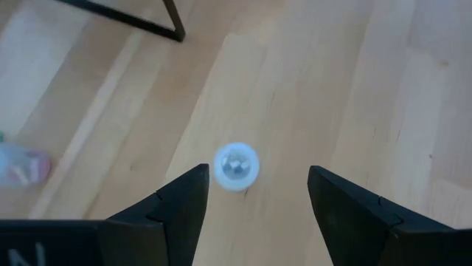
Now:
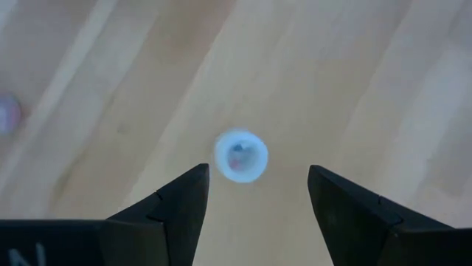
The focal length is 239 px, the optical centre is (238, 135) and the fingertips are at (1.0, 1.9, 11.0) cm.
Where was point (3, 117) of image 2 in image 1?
[36, 170]
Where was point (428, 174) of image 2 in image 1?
[433, 170]
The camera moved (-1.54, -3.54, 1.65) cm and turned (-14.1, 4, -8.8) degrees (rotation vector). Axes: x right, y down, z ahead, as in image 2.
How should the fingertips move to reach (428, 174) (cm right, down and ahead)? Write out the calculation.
In image 1: (433, 170)
Lens distortion: small
Corrected for the turn = (433, 170) rotated by (14.1, -4, 8.8) degrees = (401, 137)
Parallax in y = 137 − 174 = -37 px
Pixels from centre = 137 − 135 = 2 px
Depth = (focal length × move down − pixels from centre × move ahead) ÷ parallax = (239 × (-3.54) − 2 × 1.65) ÷ (-37) = (-846.06 − 3.3) ÷ (-37) = -849.36 ÷ (-37) = 23.0 cm
Right of the camera ≈ 18.6 cm
Down from the camera ≈ 3.8 cm
From the fingertips = (right, down, depth) − fingertips = (18.6, 3.8, 23.0) − (1.0, 1.9, 11.0) = (17.6, 1.9, 12.0) cm
Between the fingers? no
